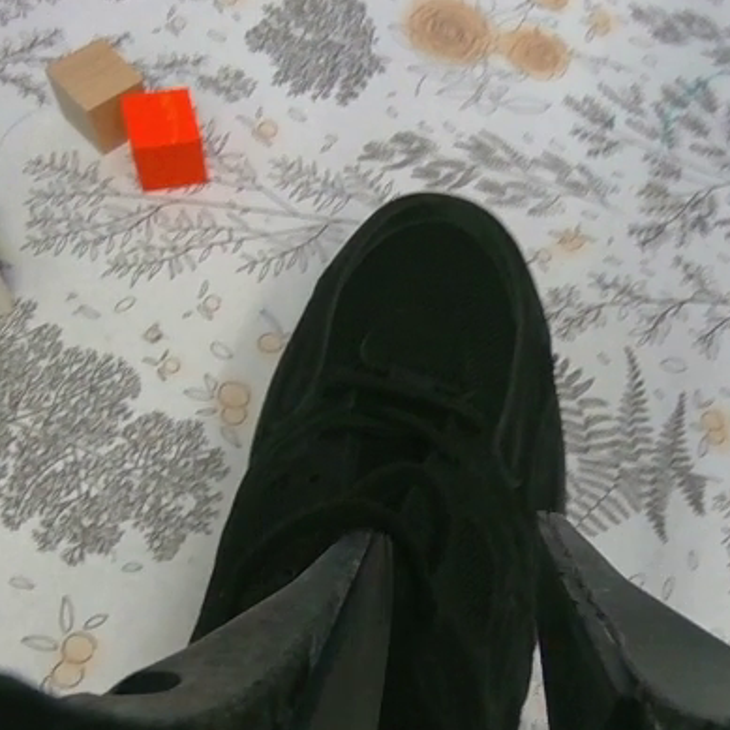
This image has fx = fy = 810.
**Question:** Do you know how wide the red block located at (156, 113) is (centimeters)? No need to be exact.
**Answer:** 2 cm

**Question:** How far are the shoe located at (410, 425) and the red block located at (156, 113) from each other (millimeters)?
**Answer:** 171 mm

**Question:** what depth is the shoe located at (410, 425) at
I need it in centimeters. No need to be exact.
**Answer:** 21 cm

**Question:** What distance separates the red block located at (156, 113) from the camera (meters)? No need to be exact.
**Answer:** 0.29 m

